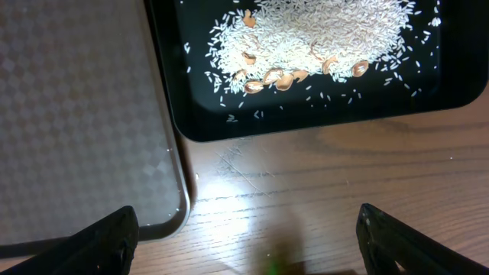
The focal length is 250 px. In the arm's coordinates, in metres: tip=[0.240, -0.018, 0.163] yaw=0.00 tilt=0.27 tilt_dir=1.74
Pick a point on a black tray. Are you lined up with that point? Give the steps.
Black tray: at (452, 83)
Where the gripper would land: (250, 142)
Offset right in the image ~ 0.197 m
Offset up in the image ~ 0.063 m
Image right, in the arm's axes = (cos(yaw), sin(yaw)) = (cos(0.00), sin(0.00)) = (1.000, 0.000)
Image up, in the arm's axes = (-sin(yaw), cos(yaw)) = (0.000, 1.000)
Move = offset right * image right + offset up * image up = 0.197 * (1.000, 0.000) + 0.063 * (0.000, 1.000) = (0.197, 0.063) m
Target = tip + move = (0.240, -0.018) + (0.197, 0.063) = (0.437, 0.045) m
Length of the move = sqrt(0.197**2 + 0.063**2) = 0.207 m
Lined up (within 0.02 m)? 0.207 >= 0.02, so no
